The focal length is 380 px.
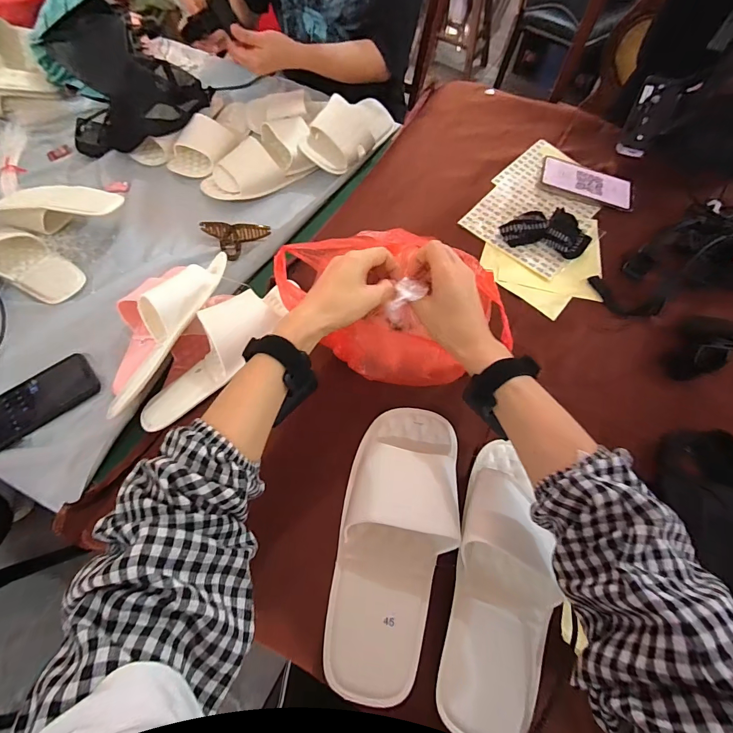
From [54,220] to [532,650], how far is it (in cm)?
92.2

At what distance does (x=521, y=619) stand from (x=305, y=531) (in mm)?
239

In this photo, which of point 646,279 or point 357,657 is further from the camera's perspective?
point 646,279

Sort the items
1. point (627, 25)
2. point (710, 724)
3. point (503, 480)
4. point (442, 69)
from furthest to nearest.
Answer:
1. point (442, 69)
2. point (627, 25)
3. point (503, 480)
4. point (710, 724)

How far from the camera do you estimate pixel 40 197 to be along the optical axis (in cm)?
65.0

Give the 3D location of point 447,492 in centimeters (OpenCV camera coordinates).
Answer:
(8.2, 12.8, 38.4)

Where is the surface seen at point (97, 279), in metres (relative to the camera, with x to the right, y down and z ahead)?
(-0.461, -0.149, 0.647)

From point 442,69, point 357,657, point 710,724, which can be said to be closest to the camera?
point 710,724

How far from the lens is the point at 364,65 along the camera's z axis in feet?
2.690

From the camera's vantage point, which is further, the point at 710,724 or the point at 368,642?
the point at 368,642

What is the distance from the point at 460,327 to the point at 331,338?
0.149 metres

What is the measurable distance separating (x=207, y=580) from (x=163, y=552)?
36 mm

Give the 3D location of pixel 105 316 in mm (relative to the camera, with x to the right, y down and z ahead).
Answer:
(-420, -80, 608)

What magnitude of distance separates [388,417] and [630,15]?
1362 millimetres

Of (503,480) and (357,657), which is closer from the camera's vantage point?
(357,657)

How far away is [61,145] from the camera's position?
2.562 ft

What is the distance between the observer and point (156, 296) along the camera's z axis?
472 millimetres

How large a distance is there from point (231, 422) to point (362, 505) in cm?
16.7

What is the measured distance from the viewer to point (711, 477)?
17.44 inches

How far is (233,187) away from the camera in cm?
72.5

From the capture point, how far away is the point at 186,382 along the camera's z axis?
19.12 inches

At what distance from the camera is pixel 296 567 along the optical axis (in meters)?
0.418

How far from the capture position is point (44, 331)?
1.936 feet
